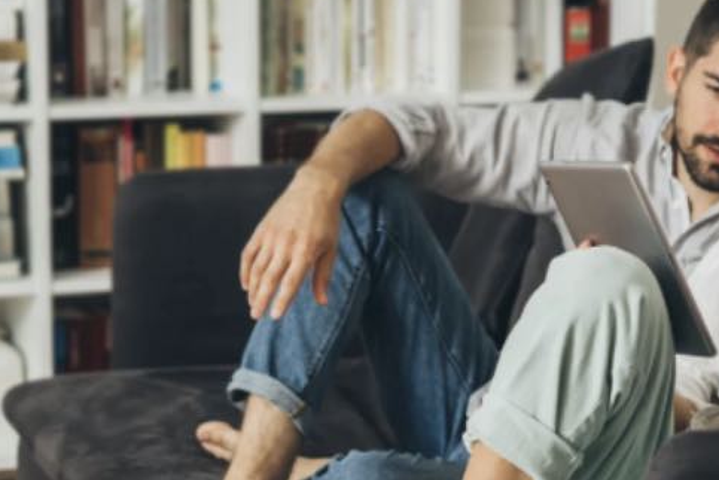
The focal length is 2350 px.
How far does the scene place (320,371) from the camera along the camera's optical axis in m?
2.69

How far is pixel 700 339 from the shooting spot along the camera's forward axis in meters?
2.33

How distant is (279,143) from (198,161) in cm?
14

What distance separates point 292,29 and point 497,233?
3.11 feet

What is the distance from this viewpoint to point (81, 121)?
4115 mm

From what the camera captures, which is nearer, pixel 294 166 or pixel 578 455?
pixel 578 455

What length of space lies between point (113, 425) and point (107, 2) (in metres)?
1.20

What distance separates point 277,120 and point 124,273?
0.97m

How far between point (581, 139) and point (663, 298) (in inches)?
30.7

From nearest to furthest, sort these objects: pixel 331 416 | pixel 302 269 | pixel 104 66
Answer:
pixel 302 269 → pixel 331 416 → pixel 104 66

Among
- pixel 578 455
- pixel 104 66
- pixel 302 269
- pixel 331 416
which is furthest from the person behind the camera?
pixel 104 66

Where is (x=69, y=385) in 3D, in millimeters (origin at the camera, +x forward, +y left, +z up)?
(3220, 393, -197)

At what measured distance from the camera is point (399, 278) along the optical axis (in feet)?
9.04

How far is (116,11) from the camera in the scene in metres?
4.02

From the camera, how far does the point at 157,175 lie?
3.25 m

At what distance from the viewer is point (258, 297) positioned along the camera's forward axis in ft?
8.60

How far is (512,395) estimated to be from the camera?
7.08ft

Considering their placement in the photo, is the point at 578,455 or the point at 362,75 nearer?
the point at 578,455

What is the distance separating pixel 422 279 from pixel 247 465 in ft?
1.06

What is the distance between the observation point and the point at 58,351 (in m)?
4.09

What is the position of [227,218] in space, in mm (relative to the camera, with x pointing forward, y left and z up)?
(3264, 183, 30)

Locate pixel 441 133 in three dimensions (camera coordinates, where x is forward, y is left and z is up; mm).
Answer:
(2932, -102, 133)
